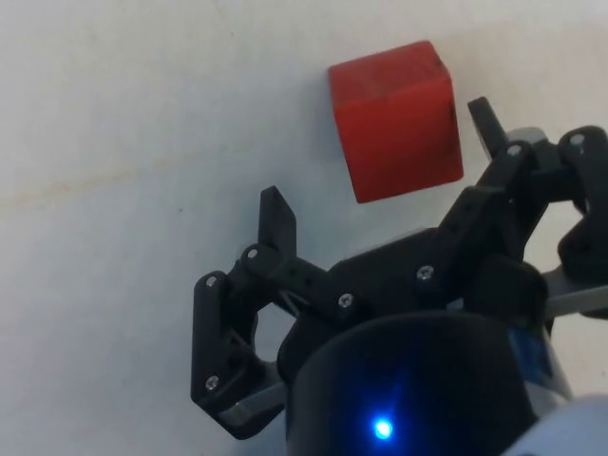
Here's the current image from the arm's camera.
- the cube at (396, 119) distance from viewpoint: 23.9 centimetres.
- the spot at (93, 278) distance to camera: 35.1 centimetres.
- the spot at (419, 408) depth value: 10.7 centimetres.
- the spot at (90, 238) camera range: 33.4 centimetres.
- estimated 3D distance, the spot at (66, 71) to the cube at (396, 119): 15.9 centimetres.
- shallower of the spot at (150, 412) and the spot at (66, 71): The spot at (66, 71).
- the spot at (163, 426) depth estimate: 43.1 centimetres.
